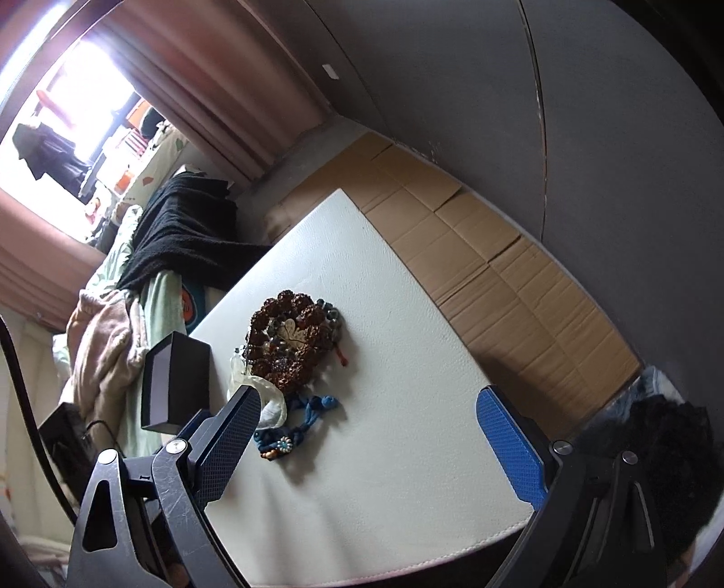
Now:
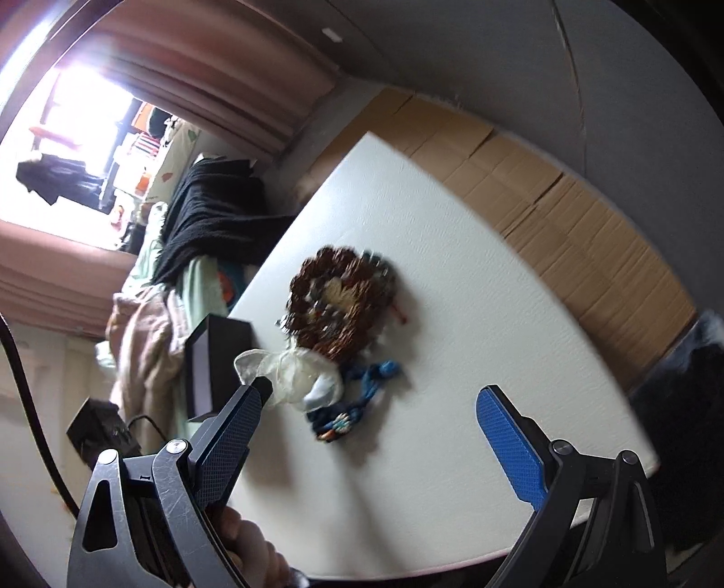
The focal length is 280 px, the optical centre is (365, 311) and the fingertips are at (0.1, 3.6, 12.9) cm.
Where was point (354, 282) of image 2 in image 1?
[306, 325]
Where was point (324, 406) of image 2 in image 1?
[270, 428]
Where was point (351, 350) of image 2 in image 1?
[297, 383]
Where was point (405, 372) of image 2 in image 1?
[342, 407]
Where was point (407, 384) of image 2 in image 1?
[343, 417]
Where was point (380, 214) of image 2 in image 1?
[337, 267]
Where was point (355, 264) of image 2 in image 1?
[309, 309]
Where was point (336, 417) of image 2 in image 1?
[279, 439]
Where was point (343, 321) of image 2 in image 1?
[293, 357]
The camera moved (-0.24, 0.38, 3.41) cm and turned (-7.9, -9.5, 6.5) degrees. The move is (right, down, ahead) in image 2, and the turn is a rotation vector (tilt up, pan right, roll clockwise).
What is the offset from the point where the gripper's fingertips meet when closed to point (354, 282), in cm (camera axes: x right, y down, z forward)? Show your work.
In image 1: (306, 325)
Lens distortion: small
Without the rotation = (306, 325) rotated by (7.9, 9.5, -6.5) degrees = (353, 290)
Parallax in y = 290 - 282 = 8 px, too small to triangulate
Estimated depth ≈ 19.5 cm
Right of the camera = (x - centre x) · depth / focal length = (354 - 365) · 19.5 / 280 = -0.8 cm
Down from the camera = (y - centre y) · depth / focal length = (282 - 311) · 19.5 / 280 = -2.0 cm
Offset = (right, down, depth) - fingertips = (-0.8, -2.0, 19.5) - (0.1, 3.6, 12.9) = (-0.9, -5.6, 6.6) cm
If I closed now, would that point be between the fingertips? no
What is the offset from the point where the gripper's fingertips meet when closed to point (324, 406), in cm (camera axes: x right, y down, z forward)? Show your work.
In image 1: (270, 428)
Lens distortion: too large to triangulate
Estimated depth ≈ 19.4 cm
Right of the camera ≈ -3.0 cm
Down from the camera ≈ 6.9 cm
Offset = (right, down, depth) - fingertips = (-3.0, 6.9, 19.4) - (0.1, 3.6, 12.9) = (-3.1, 3.3, 6.5) cm
If I closed now, would that point be between the fingertips? no
